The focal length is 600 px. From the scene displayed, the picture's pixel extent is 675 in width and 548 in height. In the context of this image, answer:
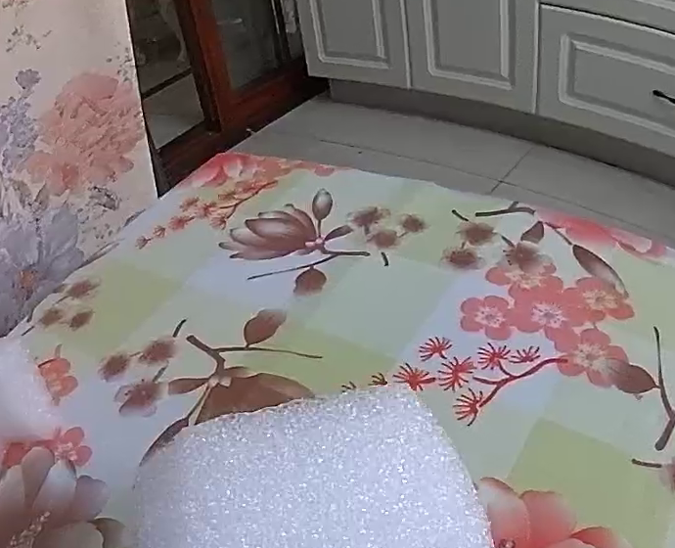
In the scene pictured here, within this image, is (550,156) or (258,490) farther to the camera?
(550,156)

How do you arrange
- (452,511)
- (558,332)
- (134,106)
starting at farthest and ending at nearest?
(134,106) → (558,332) → (452,511)

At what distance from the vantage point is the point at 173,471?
103mm

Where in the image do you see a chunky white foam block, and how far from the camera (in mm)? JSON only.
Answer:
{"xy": [315, 533], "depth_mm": 93}

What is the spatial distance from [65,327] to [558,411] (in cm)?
22.4

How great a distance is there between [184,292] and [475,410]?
0.147m

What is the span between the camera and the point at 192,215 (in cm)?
33.1

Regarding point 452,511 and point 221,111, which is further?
point 221,111

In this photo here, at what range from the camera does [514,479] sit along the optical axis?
180mm

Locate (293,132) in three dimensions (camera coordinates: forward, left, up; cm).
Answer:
(184.8, 13.0, 44.5)

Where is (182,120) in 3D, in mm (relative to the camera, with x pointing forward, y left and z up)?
(2002, 519, 547)

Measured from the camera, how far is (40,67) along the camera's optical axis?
1.586 feet

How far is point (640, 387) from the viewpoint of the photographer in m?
0.202

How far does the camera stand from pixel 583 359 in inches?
8.50

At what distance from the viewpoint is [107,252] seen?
31.4 cm

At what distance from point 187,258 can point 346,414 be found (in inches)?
8.05

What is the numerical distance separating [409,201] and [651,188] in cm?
138.6

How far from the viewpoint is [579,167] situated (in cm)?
152.8
